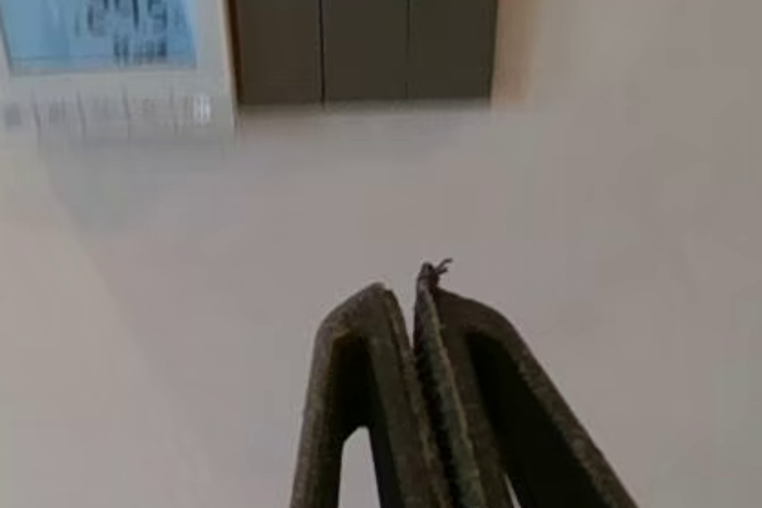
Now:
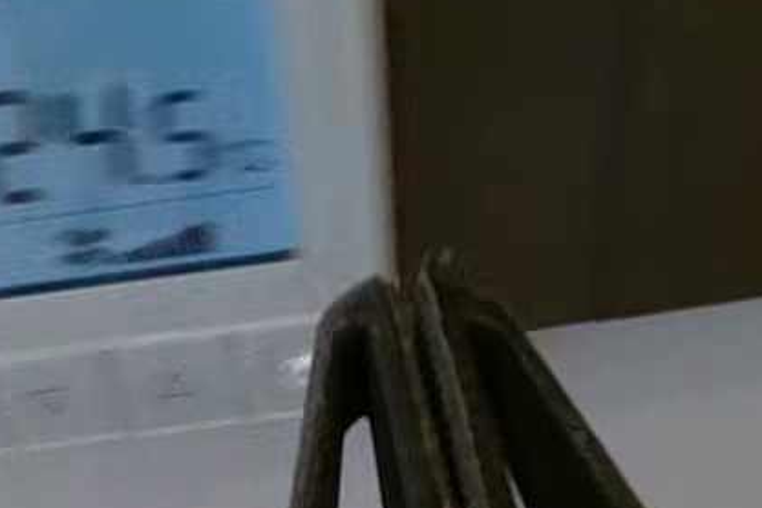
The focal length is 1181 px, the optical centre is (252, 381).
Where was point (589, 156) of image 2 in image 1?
[310, 39]
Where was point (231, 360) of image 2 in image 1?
[170, 99]
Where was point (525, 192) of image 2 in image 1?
[287, 51]
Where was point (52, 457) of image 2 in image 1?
[104, 153]
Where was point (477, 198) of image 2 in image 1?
[268, 51]
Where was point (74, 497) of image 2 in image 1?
[112, 175]
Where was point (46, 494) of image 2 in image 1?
[100, 171]
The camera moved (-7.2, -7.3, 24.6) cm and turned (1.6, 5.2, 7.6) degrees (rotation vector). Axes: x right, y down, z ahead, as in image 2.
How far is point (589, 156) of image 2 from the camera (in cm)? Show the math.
In image 1: (310, 39)
Lens distortion: small
With the camera's turn undone = (310, 39) rotated by (-1.6, -5.2, -7.6) degrees = (160, 76)
Shift in x = 160 − 589 = -429 px
Pixels from centre = 160 − 252 = -92 px
Depth = (focal length × move right − pixels from centre × move ahead) ÷ shift = (1181 × (-7.2) − (-92) × 24.6) ÷ (-429) = (-8503.2 − (-2263.2)) ÷ (-429) = -6240 ÷ (-429) = 14.5 cm
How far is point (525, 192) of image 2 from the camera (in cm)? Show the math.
In image 1: (287, 51)
Lens distortion: small
With the camera's turn undone = (287, 51) rotated by (-1.6, -5.2, -7.6) degrees = (139, 91)
Shift in x = 139 − 525 = -386 px
Pixels from centre = 139 − 252 = -113 px
Depth = (focal length × move right − pixels from centre × move ahead) ÷ shift = (1181 × (-7.2) − (-113) × 24.6) ÷ (-386) = (-8503.2 − (-2779.8)) ÷ (-386) = -5723.4 ÷ (-386) = 14.8 cm
